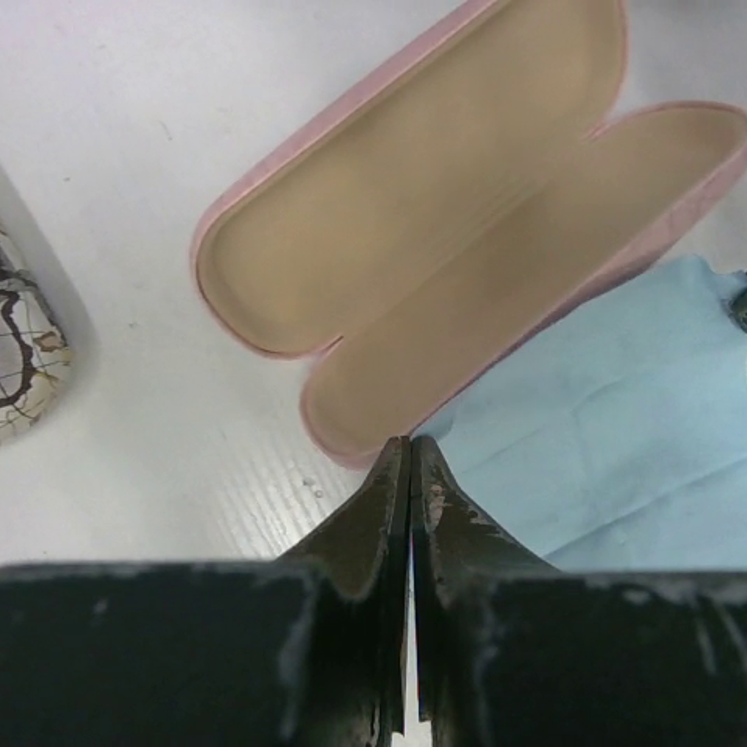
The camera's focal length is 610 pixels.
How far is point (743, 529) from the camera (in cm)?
20.5
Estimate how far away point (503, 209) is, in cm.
20.8
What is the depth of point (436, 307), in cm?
19.9
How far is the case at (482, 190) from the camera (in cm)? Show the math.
Physical size ~ 15.0 cm
Opposite edges: (271, 354), (619, 84)
Size in pixels = sqrt((619 - 271)**2 + (354 - 84)**2) = 440 px
Distance = focal length * physical size / size in pixels = 610 * 15.0 / 440 = 20.8 cm
